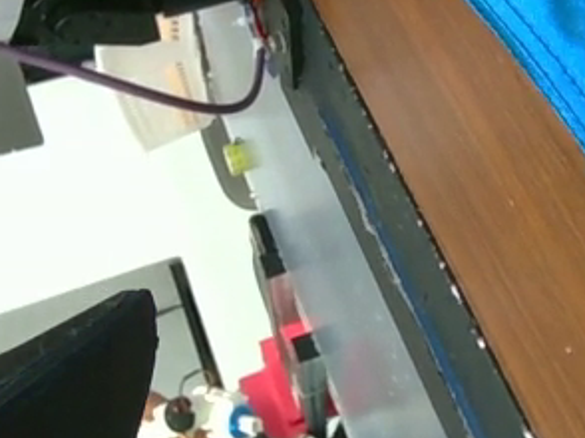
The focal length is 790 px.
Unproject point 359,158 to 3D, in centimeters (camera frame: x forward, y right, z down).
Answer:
(41.3, 3.6, -3.2)

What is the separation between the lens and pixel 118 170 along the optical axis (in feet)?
8.40

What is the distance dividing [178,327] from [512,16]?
2.37 metres

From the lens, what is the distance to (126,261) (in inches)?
99.46

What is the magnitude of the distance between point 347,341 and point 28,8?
1.137ft

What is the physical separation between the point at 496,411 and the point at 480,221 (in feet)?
0.33

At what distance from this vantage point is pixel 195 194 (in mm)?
2571

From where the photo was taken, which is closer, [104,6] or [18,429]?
[18,429]

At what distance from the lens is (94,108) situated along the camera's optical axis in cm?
257.9

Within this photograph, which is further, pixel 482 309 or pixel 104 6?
pixel 104 6

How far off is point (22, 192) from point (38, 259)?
218mm

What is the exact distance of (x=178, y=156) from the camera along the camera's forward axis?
257.9 centimetres

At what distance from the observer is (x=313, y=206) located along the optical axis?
0.58m

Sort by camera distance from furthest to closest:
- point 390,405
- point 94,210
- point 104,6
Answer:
1. point 94,210
2. point 390,405
3. point 104,6

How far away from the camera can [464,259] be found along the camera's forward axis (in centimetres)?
30.6

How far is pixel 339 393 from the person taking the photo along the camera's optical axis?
0.80 metres

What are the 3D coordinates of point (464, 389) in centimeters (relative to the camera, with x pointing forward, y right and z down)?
(36.1, 8.1, 8.0)

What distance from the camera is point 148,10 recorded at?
1.551 feet

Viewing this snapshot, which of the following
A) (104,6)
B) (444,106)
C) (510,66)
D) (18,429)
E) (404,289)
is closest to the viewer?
(18,429)

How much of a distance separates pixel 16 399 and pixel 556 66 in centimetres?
13.2

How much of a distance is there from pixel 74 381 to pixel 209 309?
242.6 centimetres

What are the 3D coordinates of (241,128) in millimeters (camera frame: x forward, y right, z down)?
(895, -56, -102)
